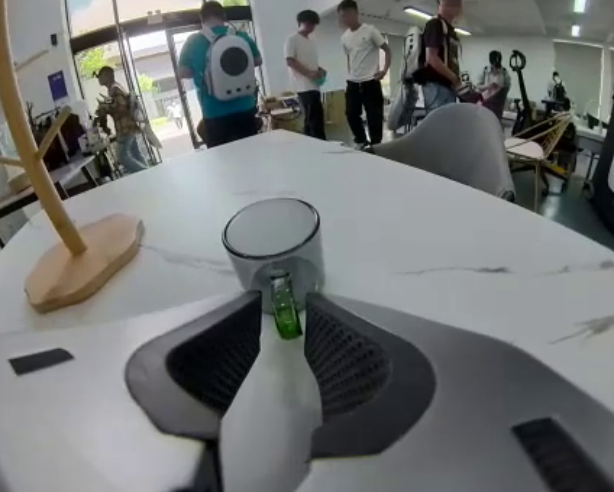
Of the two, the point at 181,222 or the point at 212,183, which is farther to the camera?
the point at 212,183

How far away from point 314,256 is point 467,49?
570.6cm

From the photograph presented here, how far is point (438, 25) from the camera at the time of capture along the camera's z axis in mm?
873

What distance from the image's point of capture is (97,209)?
0.949ft

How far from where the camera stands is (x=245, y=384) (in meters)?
0.108

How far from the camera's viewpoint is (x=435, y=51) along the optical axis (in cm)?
97.0

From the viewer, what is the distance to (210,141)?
5.158 feet

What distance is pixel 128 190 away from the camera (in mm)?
336

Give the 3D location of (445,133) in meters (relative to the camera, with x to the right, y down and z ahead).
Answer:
(0.471, -0.344, 0.604)

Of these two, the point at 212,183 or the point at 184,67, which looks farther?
the point at 184,67

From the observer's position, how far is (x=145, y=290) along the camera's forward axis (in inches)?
6.17

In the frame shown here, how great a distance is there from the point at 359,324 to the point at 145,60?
454.4cm

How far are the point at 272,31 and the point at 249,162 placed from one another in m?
4.249

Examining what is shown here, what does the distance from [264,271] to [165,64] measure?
4453 mm

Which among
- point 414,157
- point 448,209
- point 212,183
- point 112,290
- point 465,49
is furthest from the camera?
point 465,49

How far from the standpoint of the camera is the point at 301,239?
0.113 metres

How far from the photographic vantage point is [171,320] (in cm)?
13.7

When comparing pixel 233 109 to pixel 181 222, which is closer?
pixel 181 222

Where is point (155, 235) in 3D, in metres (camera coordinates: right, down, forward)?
(-0.169, -0.005, 0.214)

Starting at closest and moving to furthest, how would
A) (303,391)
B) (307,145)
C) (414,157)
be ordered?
(303,391)
(307,145)
(414,157)

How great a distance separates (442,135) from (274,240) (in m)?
0.771

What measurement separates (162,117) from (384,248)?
14.317 ft

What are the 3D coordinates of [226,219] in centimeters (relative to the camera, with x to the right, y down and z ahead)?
(-8.7, -2.7, 22.7)
